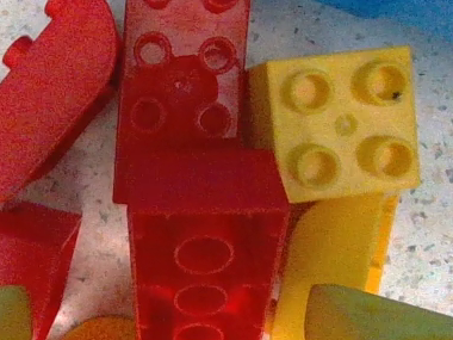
If a printer prints this photo starting from its bottom edge, which of the red lego seen at (187, 6) or the yellow square brick seen at (335, 118) gets printed first? the yellow square brick
If this photo were rotated 90 degrees counterclockwise, would the red lego seen at (187, 6) be below or above the yellow square brick seen at (335, 118)? below
If the wrist camera were rolled a half turn about its viewing axis before the shot, which side of the yellow square brick seen at (335, 118) would the red lego seen at (187, 6) appear on, right or left? right
